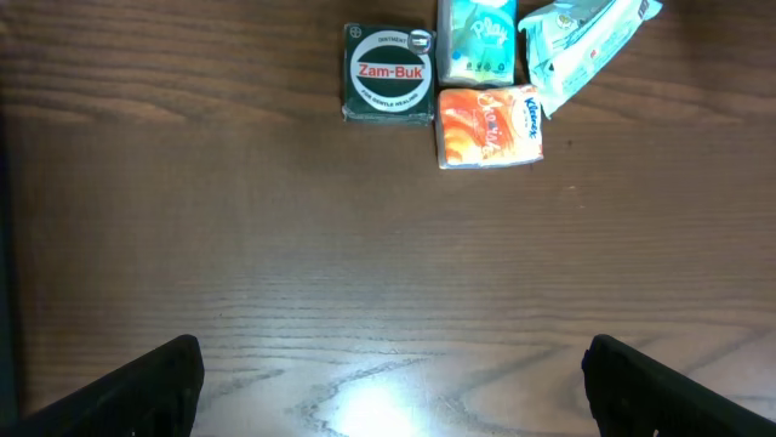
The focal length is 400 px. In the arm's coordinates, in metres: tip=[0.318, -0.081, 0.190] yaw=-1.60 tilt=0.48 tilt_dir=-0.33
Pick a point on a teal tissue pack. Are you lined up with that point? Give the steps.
Teal tissue pack: at (475, 26)
Where the gripper would land: (348, 264)
Gap right in the image: about 0.083 m
Gap up in the image: about 0.166 m
Image right, in the arm's axes = (cos(yaw), sin(yaw)) = (cos(-1.60), sin(-1.60)) = (-0.029, -1.000)
Image up, in the arm's axes = (-sin(yaw), cos(yaw)) = (1.000, -0.029)
Move = gap right * image right + gap up * image up = 0.083 * (-0.029, -1.000) + 0.166 * (1.000, -0.029) = (0.164, -0.088) m
Goal = tip + move = (0.318, -0.081) + (0.164, -0.088) = (0.482, -0.169) m
Length of the move = sqrt(0.164^2 + (-0.088)^2) = 0.186 m
Lined up (within 0.02 m)? 0.186 >= 0.02, so no
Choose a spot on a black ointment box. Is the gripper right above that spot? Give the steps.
Black ointment box: at (389, 74)
Where the gripper would land: (348, 264)
Gap right in the image: about 0.026 m
Gap up in the image: about 0.133 m
Image right, in the arm's axes = (cos(yaw), sin(yaw)) = (cos(-1.60), sin(-1.60)) = (-0.029, -1.000)
Image up, in the arm's axes = (-sin(yaw), cos(yaw)) = (1.000, -0.029)
Move = gap right * image right + gap up * image up = 0.026 * (-0.029, -1.000) + 0.133 * (1.000, -0.029) = (0.132, -0.030) m
Goal = tip + move = (0.318, -0.081) + (0.132, -0.030) = (0.450, -0.111) m
Length of the move = sqrt(0.132^2 + (-0.030)^2) = 0.135 m
Lined up (within 0.02 m)? 0.135 >= 0.02, so no
